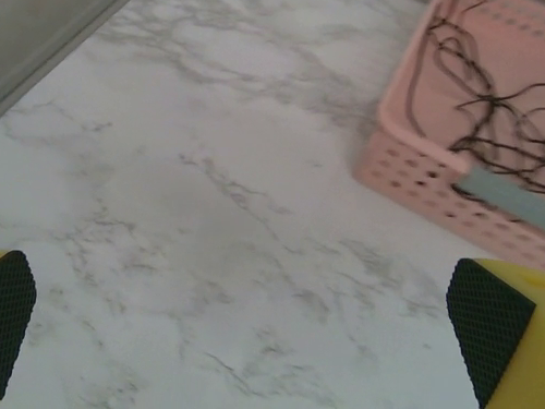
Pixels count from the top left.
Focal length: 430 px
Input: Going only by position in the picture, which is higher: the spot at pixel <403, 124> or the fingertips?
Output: The spot at pixel <403, 124>
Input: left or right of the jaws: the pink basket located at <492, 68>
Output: Right
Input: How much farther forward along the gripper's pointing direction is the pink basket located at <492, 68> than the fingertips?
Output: Around 35.4 cm
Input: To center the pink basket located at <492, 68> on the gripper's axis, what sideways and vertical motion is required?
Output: 25.5 cm right; 6.9 cm down
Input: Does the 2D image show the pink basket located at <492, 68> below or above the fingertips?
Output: Above
